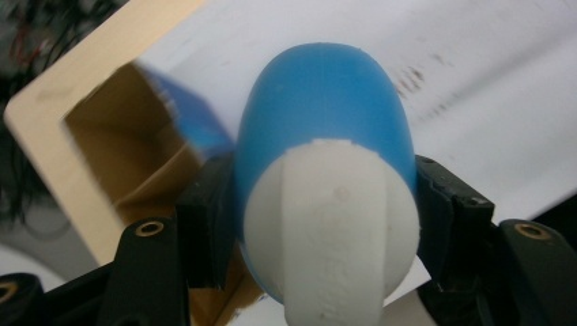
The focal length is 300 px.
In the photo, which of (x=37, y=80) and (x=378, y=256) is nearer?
(x=378, y=256)

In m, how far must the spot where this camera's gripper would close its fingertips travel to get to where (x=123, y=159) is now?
0.29

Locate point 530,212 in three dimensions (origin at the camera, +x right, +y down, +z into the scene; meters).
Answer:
(0.315, 0.064, 0.382)

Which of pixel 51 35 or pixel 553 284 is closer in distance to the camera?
pixel 553 284

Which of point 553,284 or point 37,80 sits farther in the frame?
point 37,80

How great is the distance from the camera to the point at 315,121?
73 millimetres

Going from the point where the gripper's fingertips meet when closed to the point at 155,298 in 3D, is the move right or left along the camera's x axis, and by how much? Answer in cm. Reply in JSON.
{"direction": "left", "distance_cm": 3.3}

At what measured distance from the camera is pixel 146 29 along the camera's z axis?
0.45m

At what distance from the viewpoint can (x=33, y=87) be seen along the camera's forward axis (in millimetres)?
479

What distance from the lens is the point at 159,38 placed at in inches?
17.30

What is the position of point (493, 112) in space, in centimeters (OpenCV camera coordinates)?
(26.8, -6.7, 38.4)

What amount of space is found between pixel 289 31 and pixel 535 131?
0.35m

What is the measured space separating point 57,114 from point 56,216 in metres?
0.99

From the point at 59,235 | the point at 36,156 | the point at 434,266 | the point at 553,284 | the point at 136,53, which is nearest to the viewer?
the point at 553,284

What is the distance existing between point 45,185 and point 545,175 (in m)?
1.59

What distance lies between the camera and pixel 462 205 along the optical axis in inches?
2.71

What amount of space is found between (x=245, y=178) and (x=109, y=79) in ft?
0.89

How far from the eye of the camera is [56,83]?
0.47m

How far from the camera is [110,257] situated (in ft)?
1.56

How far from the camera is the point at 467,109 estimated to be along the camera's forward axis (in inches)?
15.28

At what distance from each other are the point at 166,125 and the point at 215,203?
15.51 inches

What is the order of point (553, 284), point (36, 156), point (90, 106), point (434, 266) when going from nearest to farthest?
point (553, 284) < point (434, 266) < point (90, 106) < point (36, 156)

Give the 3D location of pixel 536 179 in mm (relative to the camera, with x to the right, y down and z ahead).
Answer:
(322, 22, 380)

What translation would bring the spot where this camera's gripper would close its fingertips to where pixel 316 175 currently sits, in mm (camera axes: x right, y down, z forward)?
(-4, -5, -52)

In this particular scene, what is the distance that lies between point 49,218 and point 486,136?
1.53m

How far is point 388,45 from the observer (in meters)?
0.40

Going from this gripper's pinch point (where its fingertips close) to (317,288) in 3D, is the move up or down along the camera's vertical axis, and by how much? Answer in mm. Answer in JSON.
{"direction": "down", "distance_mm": 18}
